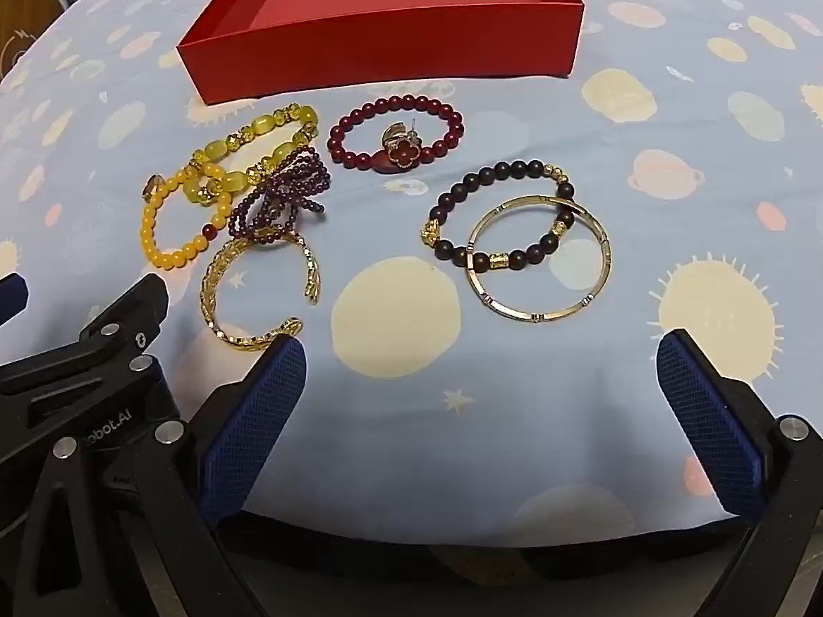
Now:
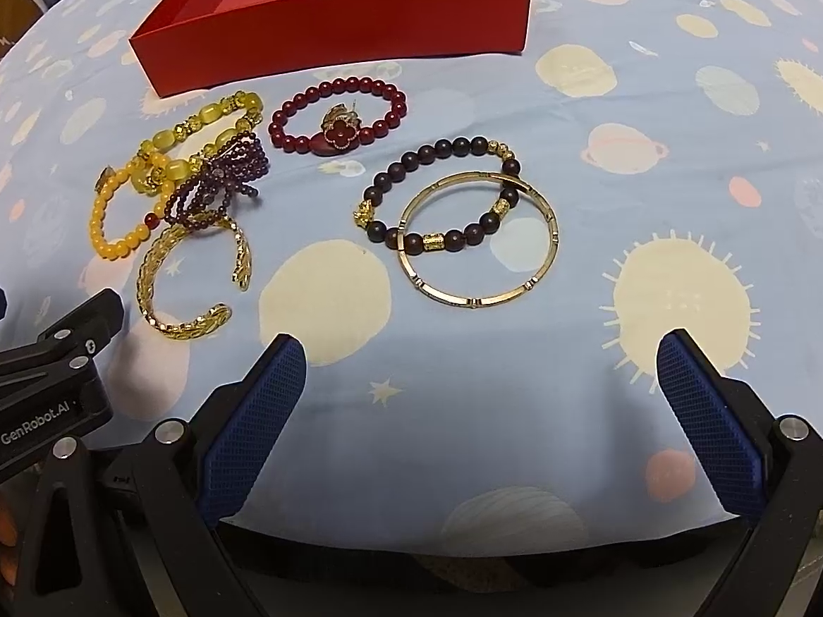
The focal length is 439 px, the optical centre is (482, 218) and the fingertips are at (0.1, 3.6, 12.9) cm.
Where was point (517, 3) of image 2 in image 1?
[568, 30]
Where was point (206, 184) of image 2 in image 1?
[272, 199]
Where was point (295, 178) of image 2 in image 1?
[358, 195]
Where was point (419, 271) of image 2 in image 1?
[487, 288]
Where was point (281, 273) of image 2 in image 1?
[351, 288]
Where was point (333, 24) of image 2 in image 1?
[389, 42]
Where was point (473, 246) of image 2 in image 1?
[534, 265]
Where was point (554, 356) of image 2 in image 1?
[607, 368]
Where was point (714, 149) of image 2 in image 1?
[745, 176]
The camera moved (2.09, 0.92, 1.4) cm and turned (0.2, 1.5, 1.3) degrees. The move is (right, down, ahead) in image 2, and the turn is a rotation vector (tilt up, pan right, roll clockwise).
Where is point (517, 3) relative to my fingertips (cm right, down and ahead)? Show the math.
Match in image 1: (568, 30)
Lens distortion: too large to triangulate
Depth by eye: about 21.2 cm
Right of the camera: about 1.9 cm
Down from the camera: about -11.4 cm
From the fingertips = (right, down, depth) - fingertips = (1.9, -11.4, 21.2) - (0.1, 3.6, 12.9) = (1.8, -15.0, 8.3) cm
Is that point where the fingertips would close? no
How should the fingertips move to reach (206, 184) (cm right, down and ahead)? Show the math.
Match in image 1: (272, 199)
Lens distortion: too large to triangulate
Depth by eye: about 17.0 cm
Right of the camera: about -12.5 cm
Down from the camera: about -1.5 cm
From the fingertips = (right, down, depth) - fingertips = (-12.5, -1.5, 17.0) - (0.1, 3.6, 12.9) = (-12.6, -5.1, 4.1) cm
Is that point where the fingertips would close? no
